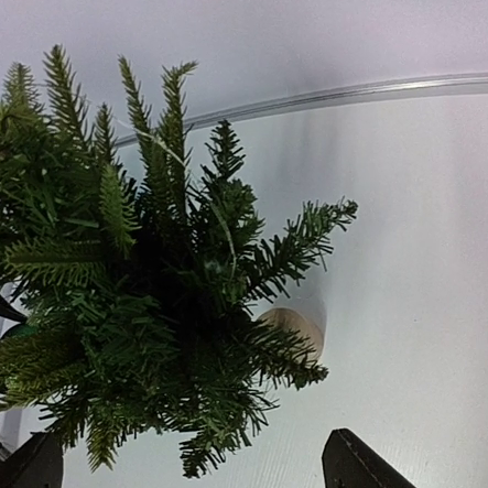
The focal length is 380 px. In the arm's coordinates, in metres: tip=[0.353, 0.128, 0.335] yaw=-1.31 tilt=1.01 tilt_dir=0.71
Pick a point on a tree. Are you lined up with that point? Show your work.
Tree: pixel (126, 283)
Where the gripper would land if it went straight down: (375, 410)
Gap right in the picture ≈ -0.062 m
Gap up in the picture ≈ 0.074 m
Picture right, in the arm's axes = (cos(yaw), sin(yaw)) = (cos(-1.31), sin(-1.31)) = (0.258, -0.966)
Picture up, in the arm's axes = (-sin(yaw), cos(yaw)) = (0.966, 0.258)
Move = gap right * picture right + gap up * picture up = -0.062 * (0.258, -0.966) + 0.074 * (0.966, 0.258) = (0.055, 0.079) m
New position = tip + move = (0.353, 0.128) + (0.055, 0.079) = (0.408, 0.207) m
Length of the move = sqrt(0.055^2 + 0.079^2) = 0.096 m
Lined up (within 0.02 m)? 0.096 >= 0.02, so no
